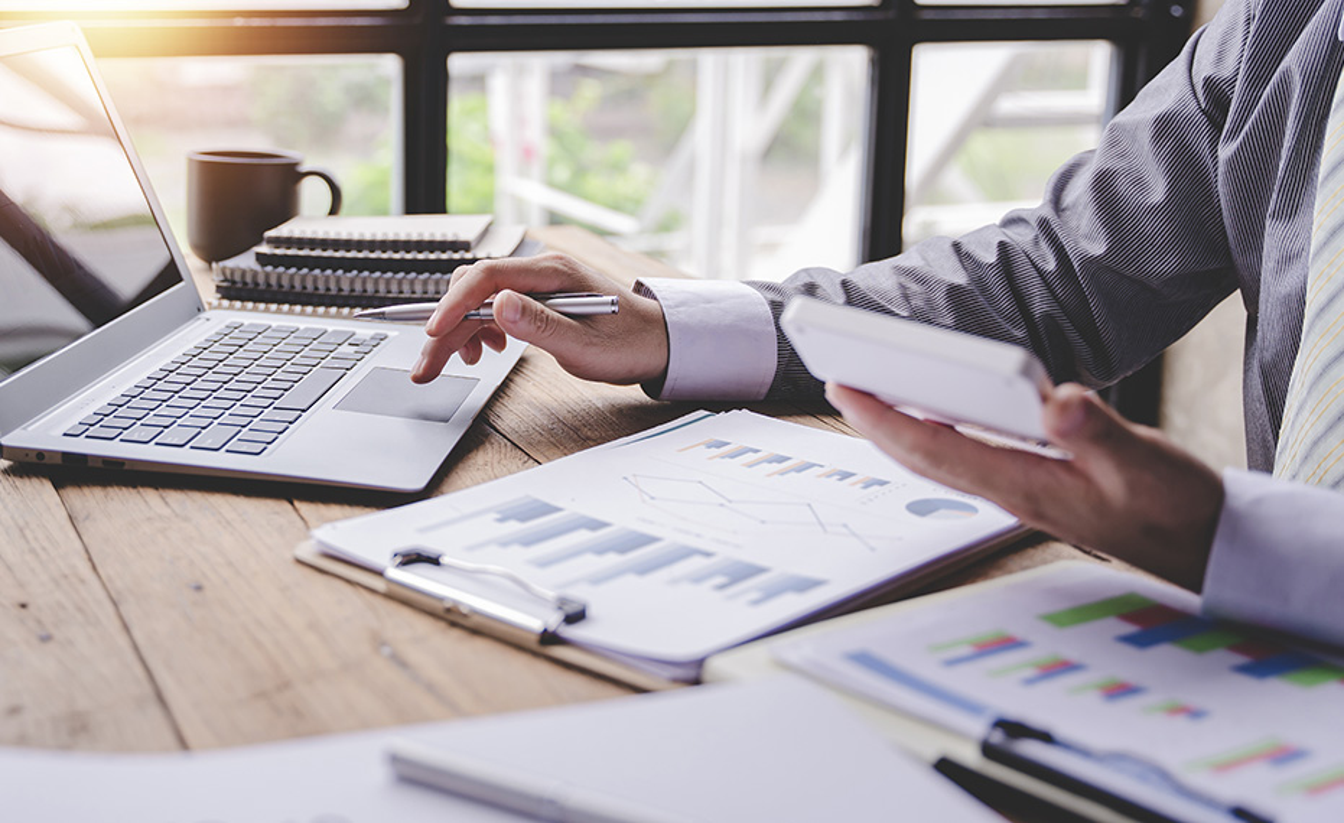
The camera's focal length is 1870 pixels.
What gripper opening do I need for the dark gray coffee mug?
6.9 cm
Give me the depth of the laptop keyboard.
98.9 cm
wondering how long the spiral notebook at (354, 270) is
21.0 cm
